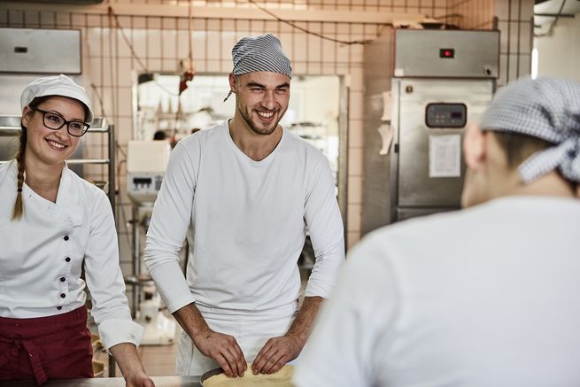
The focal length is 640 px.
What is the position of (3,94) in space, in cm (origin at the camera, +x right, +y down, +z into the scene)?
(-198, -69, 443)

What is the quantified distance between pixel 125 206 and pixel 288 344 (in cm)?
362

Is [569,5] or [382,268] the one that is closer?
[382,268]

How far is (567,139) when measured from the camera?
82cm

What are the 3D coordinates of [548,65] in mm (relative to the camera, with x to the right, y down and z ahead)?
(1884, -929, 4656)

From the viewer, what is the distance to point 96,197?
6.58ft

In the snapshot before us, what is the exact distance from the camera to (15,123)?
3.56m

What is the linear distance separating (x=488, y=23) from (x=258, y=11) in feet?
5.76

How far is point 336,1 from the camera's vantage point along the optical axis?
17.1 feet

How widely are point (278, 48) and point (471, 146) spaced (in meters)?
1.24

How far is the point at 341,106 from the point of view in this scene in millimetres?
5309

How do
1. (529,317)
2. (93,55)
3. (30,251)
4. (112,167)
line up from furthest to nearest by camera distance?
(93,55)
(112,167)
(30,251)
(529,317)

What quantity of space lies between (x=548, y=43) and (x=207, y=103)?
394 cm

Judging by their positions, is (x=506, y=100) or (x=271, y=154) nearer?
(x=506, y=100)

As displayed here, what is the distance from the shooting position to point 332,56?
523 centimetres

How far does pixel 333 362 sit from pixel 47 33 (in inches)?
163

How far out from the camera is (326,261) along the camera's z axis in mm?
2086

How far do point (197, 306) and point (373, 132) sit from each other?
10.3 feet

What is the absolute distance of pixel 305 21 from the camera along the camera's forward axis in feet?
16.9

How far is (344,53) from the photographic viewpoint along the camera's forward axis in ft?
17.2

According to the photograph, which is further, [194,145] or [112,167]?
[112,167]

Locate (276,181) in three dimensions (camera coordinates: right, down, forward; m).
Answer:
(-0.04, -0.04, 2.07)

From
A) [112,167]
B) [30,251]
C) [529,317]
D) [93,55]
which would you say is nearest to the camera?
[529,317]
